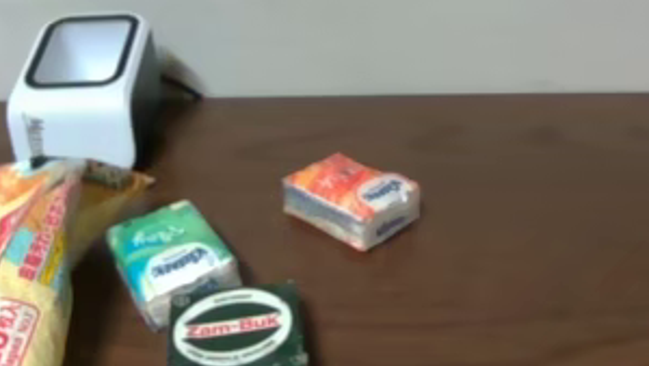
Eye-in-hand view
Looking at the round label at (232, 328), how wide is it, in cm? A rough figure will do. I'd put it at 5 cm.
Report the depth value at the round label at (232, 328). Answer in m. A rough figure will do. Its depth is about 0.33 m.
